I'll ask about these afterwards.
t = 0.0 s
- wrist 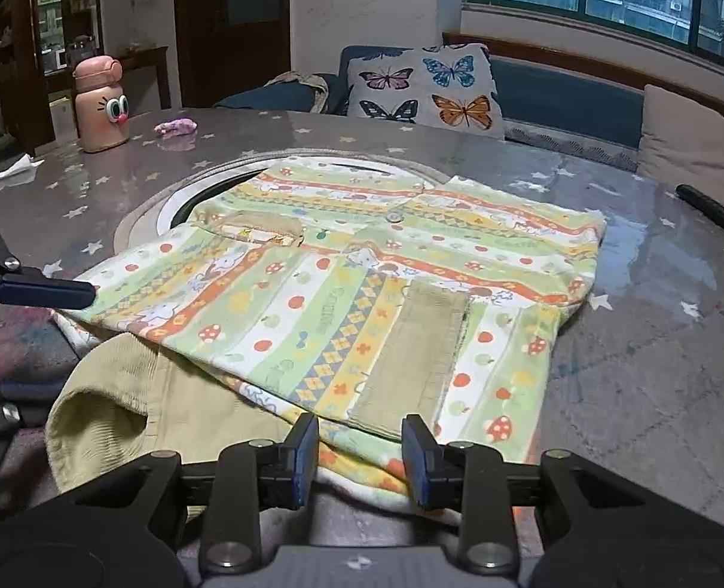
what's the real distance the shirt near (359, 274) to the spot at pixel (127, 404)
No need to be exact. 143 millimeters
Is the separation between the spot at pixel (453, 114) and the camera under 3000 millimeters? Yes
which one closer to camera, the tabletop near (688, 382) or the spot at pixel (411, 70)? The tabletop near (688, 382)
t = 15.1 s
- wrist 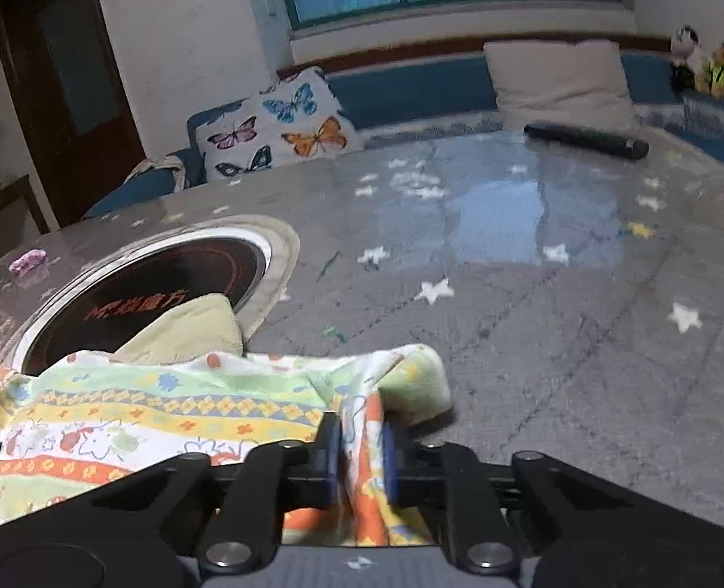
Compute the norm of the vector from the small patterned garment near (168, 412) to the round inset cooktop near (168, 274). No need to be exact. 230 millimeters
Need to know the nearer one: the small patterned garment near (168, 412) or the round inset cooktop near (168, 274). The small patterned garment
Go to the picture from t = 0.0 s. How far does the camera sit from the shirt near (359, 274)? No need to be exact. 252 millimeters
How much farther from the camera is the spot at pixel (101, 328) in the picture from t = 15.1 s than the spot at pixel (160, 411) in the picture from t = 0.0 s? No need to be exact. 150 millimeters
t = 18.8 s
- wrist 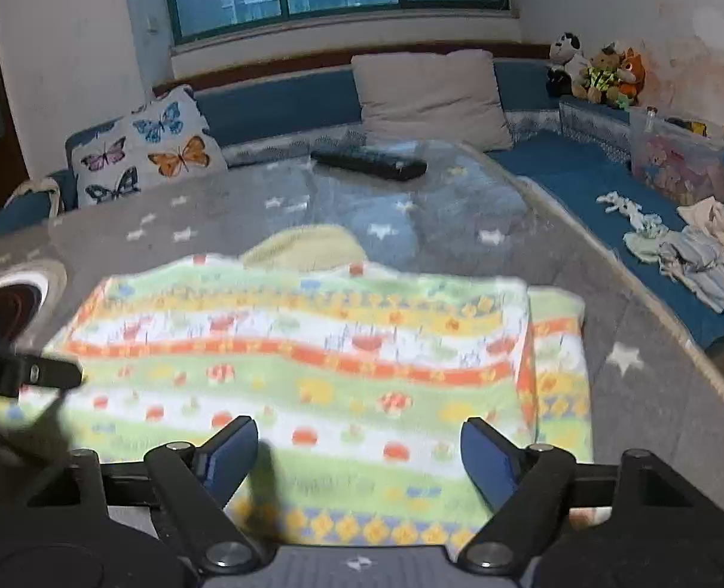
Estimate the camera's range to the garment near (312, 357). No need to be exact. 198 millimeters
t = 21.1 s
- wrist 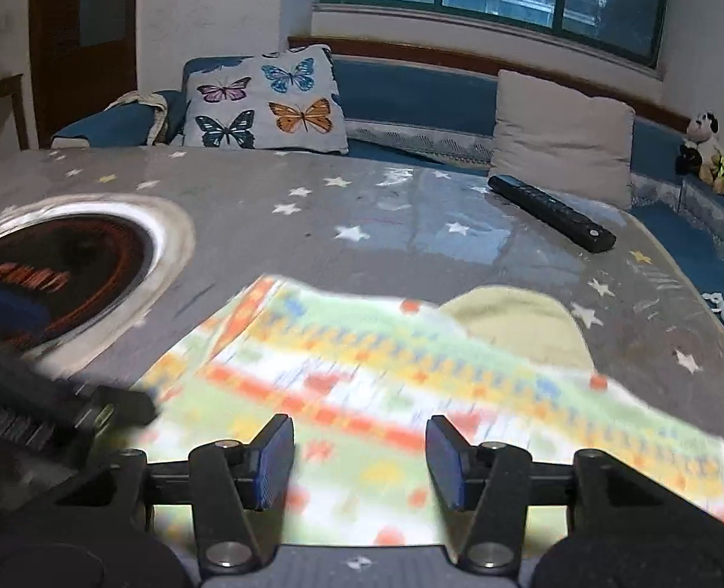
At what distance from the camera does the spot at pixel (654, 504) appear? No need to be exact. 62 millimeters
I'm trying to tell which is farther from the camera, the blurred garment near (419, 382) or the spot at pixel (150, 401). The blurred garment near (419, 382)
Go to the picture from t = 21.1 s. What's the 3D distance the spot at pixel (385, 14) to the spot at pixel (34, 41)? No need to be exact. 2081 millimeters
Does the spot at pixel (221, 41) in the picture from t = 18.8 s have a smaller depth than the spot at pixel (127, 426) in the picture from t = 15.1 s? No
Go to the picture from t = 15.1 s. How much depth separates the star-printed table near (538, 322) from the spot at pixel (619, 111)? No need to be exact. 1232 millimeters
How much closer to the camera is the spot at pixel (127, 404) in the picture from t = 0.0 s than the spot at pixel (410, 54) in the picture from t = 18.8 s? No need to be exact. 1463 millimeters
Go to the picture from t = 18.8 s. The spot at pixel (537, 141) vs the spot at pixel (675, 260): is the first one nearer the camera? No
